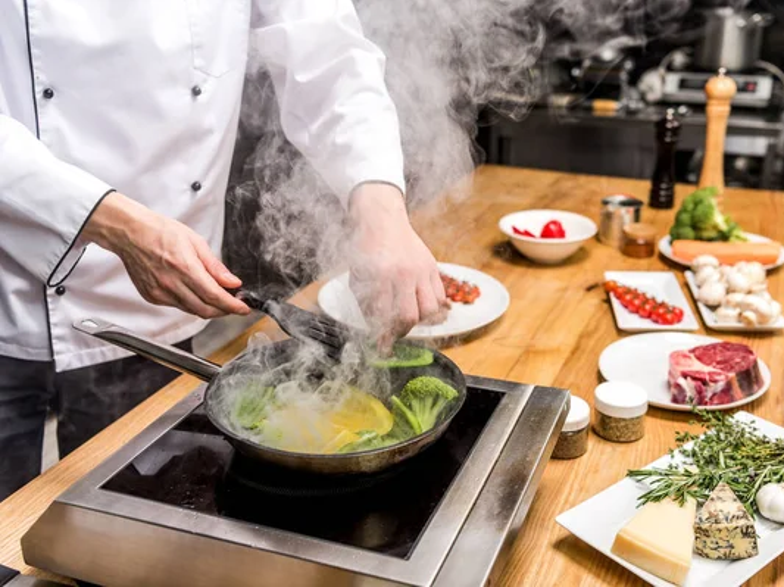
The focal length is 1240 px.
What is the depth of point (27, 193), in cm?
156.8
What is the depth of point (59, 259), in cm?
160.4
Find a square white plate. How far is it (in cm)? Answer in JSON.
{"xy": [727, 327], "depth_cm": 190.7}
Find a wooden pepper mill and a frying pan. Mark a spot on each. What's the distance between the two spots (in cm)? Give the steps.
Wooden pepper mill: pixel (717, 128), depth ≈ 244.5 cm
Frying pan: pixel (280, 362), depth ≈ 151.1 cm
Gap in the image plane ≈ 84.8 cm
Depth gap = 244.5 - 151.1 = 93.4 cm
Total distance = √(gap in the image plane² + depth gap²) = √(84.8² + 93.4²) = 126.2 cm
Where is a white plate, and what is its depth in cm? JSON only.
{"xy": [447, 328], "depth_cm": 188.0}
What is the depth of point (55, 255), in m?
1.605
